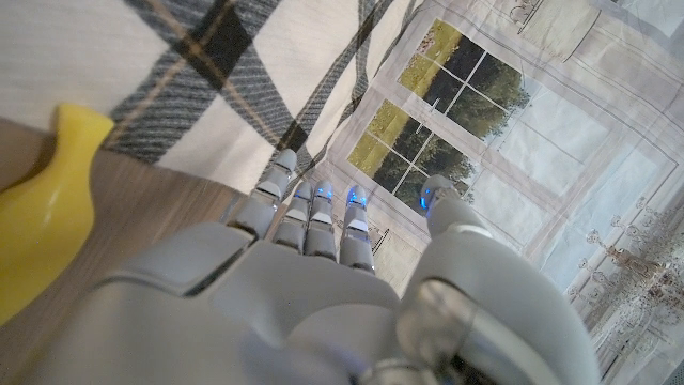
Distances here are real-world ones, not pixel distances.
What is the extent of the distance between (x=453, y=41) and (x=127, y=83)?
584 mm

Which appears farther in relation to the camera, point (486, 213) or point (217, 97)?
point (486, 213)

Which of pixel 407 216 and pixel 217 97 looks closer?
pixel 217 97

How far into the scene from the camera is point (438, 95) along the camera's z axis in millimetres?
516

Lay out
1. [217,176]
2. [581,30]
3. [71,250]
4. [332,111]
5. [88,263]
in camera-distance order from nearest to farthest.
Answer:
[71,250] → [88,263] → [217,176] → [332,111] → [581,30]

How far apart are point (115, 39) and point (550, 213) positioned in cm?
66.6

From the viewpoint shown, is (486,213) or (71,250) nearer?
(71,250)

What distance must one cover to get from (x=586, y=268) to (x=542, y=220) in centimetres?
13.1

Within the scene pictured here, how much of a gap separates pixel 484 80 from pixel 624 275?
0.468m

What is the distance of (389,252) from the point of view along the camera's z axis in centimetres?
53.7

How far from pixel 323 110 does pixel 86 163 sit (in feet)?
0.890

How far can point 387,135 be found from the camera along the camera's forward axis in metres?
0.530

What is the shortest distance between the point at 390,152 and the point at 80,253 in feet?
1.588

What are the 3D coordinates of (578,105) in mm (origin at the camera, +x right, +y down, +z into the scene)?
(473, -180, 484)

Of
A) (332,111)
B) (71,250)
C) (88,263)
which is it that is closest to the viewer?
(71,250)

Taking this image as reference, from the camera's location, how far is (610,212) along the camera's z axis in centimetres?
49.1

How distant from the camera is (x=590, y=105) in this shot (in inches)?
18.94

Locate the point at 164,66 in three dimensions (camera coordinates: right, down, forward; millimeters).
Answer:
(-90, -61, 117)

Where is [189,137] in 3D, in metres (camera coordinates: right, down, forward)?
(-0.104, -0.039, 0.158)

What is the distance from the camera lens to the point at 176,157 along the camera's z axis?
0.159m

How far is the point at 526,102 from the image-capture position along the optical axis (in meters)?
0.495

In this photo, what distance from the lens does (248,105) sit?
0.191 meters

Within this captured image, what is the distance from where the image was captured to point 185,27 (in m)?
0.114
